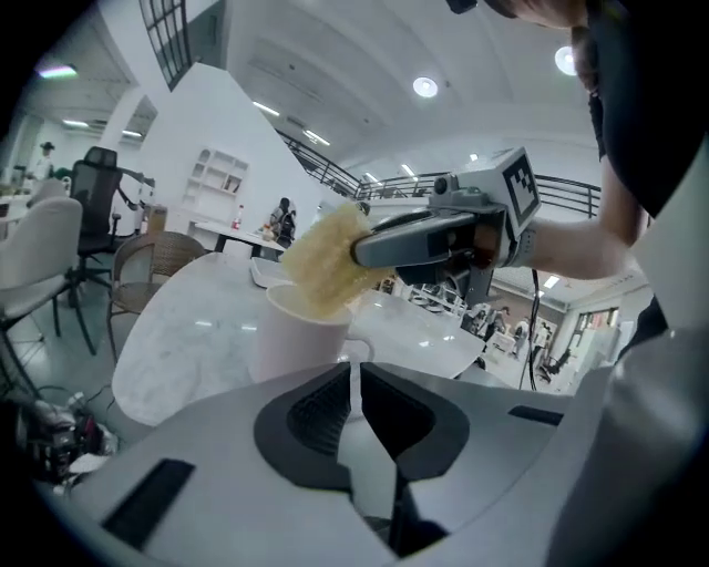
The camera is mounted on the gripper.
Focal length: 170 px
Question: Between the cup at pixel column 294, row 333 and the spot at pixel column 287, row 171, what's closest to the camera?
Answer: the cup at pixel column 294, row 333

Question: camera to the scrubber at pixel column 324, row 260 distance pls
Answer: 12.3 cm

Question: For this image, determine the depth of the spot at pixel column 491, row 239.
Answer: 11.8 cm

Question: The spot at pixel column 233, row 363 or the spot at pixel column 269, row 187: which one is farther away from the camera?
Answer: the spot at pixel column 269, row 187

Question: Of the spot at pixel column 221, row 157 and the spot at pixel column 284, row 158, which has the smaller depth?
Answer: the spot at pixel column 221, row 157

